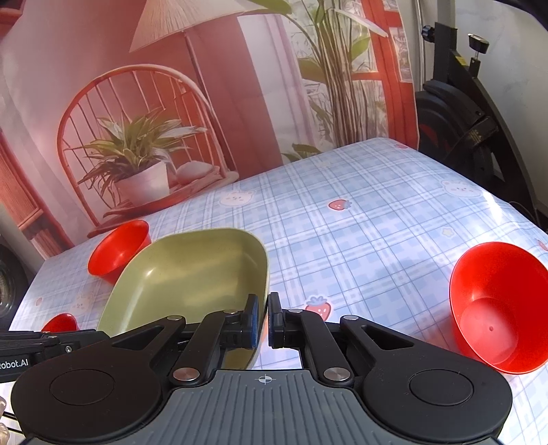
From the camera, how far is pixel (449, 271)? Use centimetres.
20.9 centimetres.
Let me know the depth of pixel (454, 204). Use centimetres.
26.9 centimetres.
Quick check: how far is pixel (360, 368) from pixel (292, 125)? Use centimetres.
57.8 centimetres.
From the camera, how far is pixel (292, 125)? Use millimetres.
555 millimetres.
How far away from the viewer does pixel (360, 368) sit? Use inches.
2.6 inches.
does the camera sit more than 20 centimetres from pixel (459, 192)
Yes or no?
Yes.
